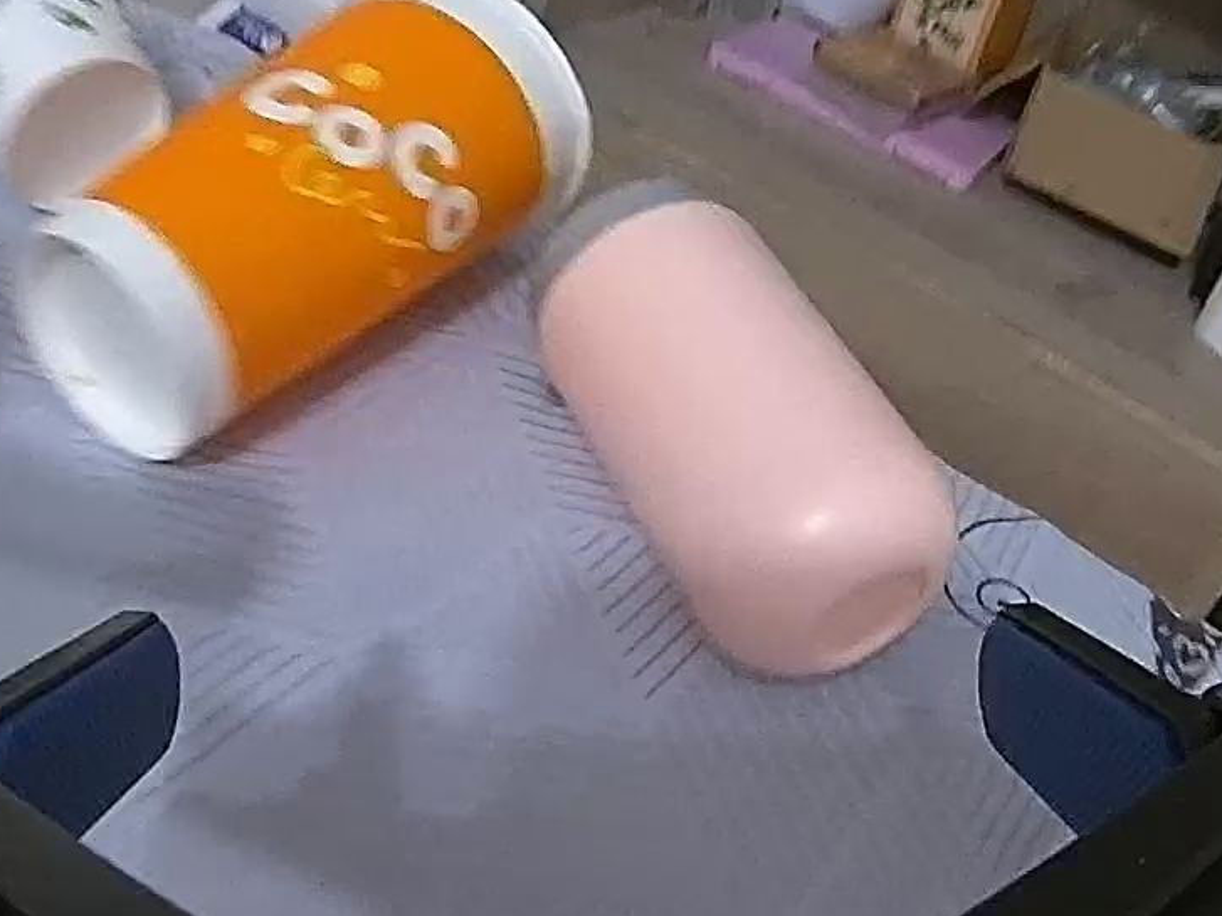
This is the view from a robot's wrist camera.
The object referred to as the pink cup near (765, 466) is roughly 0.120 m long.
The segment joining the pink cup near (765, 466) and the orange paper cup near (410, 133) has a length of 0.113 m.
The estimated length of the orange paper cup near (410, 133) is 0.151 m.
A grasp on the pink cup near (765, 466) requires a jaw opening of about 0.058 m.
